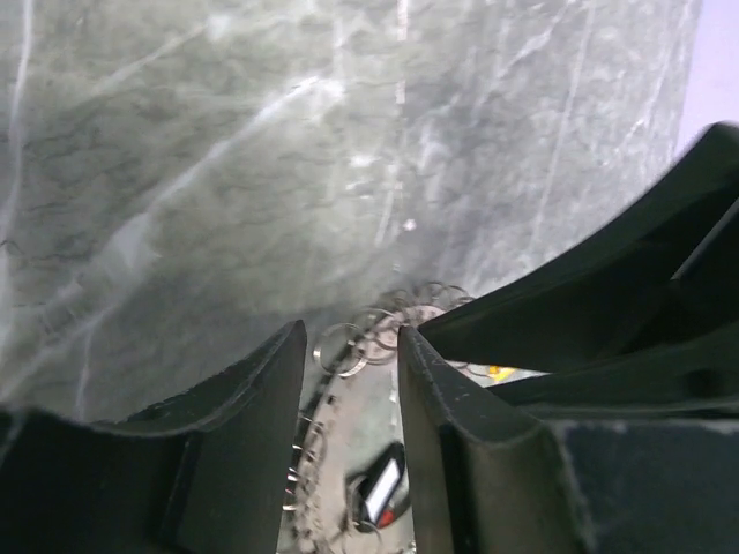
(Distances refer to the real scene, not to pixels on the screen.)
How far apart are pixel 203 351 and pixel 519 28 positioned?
23.4 centimetres

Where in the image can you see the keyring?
[381, 329]

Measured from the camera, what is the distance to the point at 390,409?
22.4 centimetres

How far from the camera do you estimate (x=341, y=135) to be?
167mm

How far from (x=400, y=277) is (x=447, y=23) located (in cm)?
11.5

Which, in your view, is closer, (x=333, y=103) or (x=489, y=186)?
(x=333, y=103)

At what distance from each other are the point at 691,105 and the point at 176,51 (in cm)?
73.9

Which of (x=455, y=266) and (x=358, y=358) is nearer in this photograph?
(x=358, y=358)

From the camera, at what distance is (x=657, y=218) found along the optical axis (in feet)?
0.45

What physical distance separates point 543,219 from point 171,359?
0.881 feet

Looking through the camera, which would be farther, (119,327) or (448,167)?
(448,167)

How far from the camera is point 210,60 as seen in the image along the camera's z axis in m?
0.13

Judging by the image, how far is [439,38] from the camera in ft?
0.65

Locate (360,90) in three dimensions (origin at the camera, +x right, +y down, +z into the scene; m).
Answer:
(-0.003, -0.071, 0.170)

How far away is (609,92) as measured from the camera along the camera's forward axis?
37.1 cm

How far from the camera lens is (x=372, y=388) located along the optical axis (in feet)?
0.69

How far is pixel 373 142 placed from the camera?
18.0 cm

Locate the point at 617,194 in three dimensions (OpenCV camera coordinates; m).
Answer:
(0.246, -0.084, 0.442)
